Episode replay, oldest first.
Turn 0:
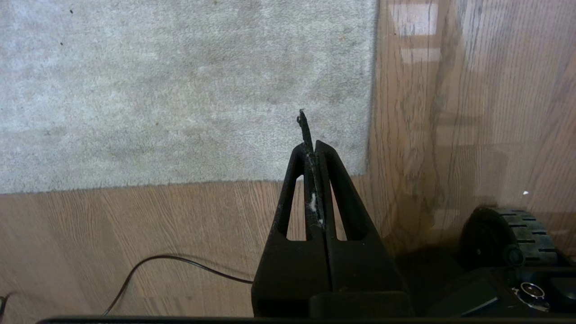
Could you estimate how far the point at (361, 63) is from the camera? 41.1 centimeters
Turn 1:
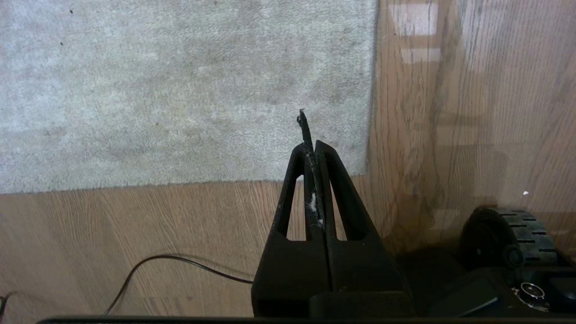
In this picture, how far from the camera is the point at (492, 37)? 40.2 centimeters
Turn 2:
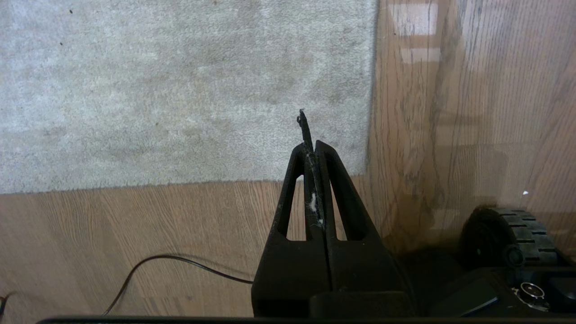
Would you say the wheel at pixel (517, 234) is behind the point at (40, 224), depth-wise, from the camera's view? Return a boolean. False
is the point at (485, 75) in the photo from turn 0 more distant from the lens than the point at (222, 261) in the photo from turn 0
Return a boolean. False
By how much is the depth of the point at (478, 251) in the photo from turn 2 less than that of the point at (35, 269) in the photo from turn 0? 12.6 centimeters
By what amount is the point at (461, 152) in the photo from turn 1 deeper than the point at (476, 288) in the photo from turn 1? 14.0 centimeters
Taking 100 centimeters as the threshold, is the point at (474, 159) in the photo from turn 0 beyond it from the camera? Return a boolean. False
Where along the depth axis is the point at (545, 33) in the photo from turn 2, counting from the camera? 39.9 centimeters
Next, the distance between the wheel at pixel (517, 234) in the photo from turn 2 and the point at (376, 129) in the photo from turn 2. 25.3 centimeters
